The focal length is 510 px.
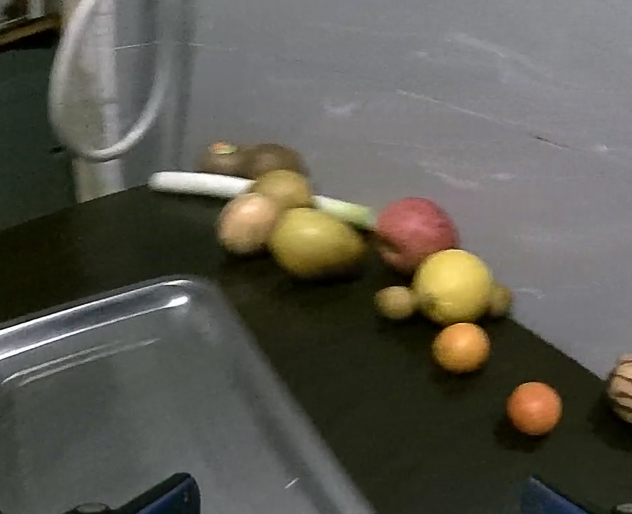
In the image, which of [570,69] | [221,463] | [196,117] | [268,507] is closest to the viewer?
[268,507]

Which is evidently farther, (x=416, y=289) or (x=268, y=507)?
(x=416, y=289)

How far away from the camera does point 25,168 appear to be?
3.302ft

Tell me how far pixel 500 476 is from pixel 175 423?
191 mm

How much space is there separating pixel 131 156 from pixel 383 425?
682 millimetres

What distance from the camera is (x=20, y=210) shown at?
3.385 ft

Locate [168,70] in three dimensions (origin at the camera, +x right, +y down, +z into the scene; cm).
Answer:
(-21.4, -27.6, 67.8)

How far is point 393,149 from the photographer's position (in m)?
0.448

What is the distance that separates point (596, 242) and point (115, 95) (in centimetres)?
70.8

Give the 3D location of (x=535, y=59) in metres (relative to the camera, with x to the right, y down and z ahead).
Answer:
(0.150, -0.148, 0.317)

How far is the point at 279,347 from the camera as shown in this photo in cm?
33.7

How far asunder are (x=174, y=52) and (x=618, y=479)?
2.554 ft

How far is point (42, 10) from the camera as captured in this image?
1.477 metres

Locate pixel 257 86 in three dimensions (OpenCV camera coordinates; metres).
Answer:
(-0.072, -0.207, 0.583)

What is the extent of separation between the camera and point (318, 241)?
0.379m

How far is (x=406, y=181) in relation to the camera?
447 mm

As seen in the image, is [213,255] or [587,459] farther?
[213,255]

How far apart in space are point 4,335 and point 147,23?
1.878 ft

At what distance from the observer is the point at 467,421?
0.289m

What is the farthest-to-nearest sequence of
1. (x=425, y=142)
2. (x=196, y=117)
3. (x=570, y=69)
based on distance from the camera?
1. (x=196, y=117)
2. (x=425, y=142)
3. (x=570, y=69)

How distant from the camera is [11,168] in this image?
38.72 inches

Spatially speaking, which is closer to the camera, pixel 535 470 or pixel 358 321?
pixel 535 470

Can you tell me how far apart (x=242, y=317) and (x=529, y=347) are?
21.8cm
